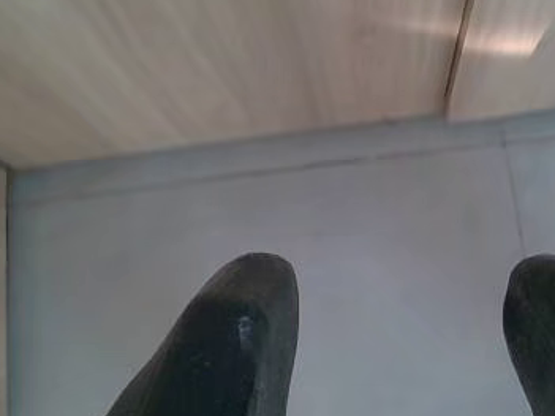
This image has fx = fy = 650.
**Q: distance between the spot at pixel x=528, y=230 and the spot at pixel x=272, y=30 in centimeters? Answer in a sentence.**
The real-world distance between the spot at pixel x=528, y=230 and the spot at pixel x=272, y=30 is approximately 36.0 cm.

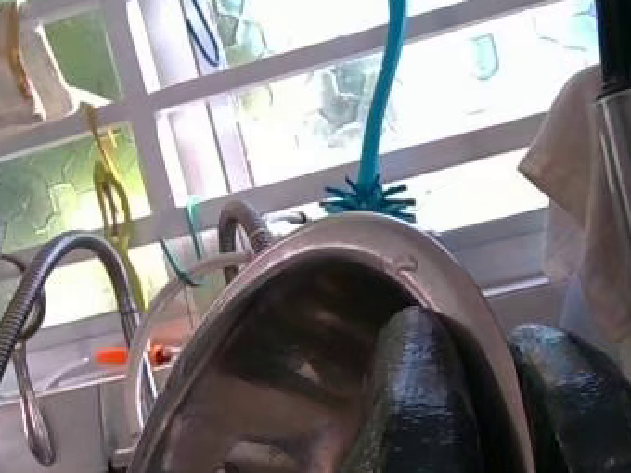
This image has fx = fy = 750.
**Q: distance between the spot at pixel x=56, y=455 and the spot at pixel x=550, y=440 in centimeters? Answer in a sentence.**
The real-world distance between the spot at pixel x=56, y=455 and the spot at pixel x=550, y=440 is approximately 70.7 cm.

